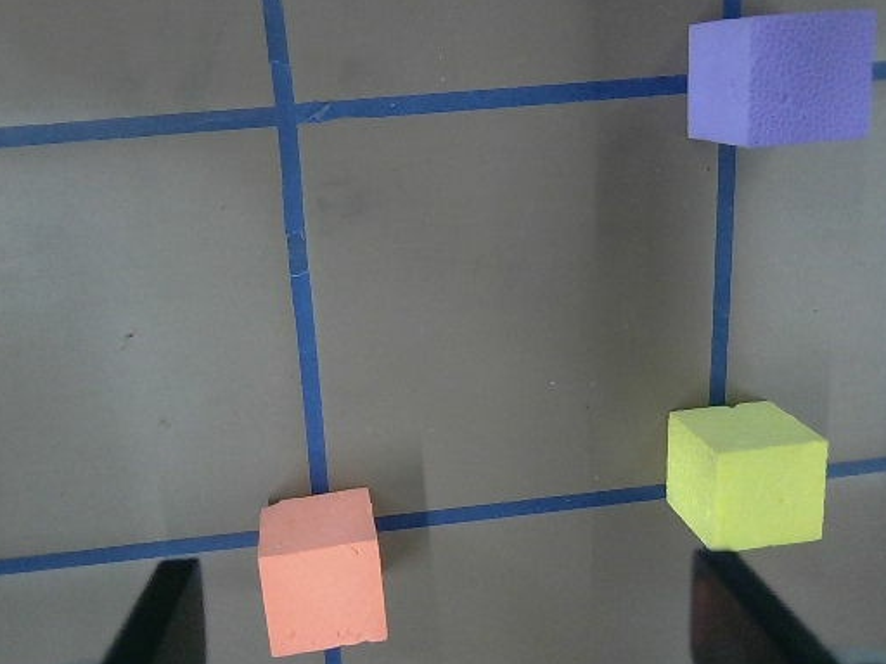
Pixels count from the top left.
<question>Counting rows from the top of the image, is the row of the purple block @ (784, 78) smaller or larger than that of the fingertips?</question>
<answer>smaller</answer>
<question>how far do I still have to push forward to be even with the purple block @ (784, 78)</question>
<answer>222 mm</answer>
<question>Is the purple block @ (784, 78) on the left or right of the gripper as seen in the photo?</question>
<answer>right</answer>
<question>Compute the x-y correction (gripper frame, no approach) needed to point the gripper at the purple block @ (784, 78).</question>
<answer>171 mm to the right; 127 mm up</answer>
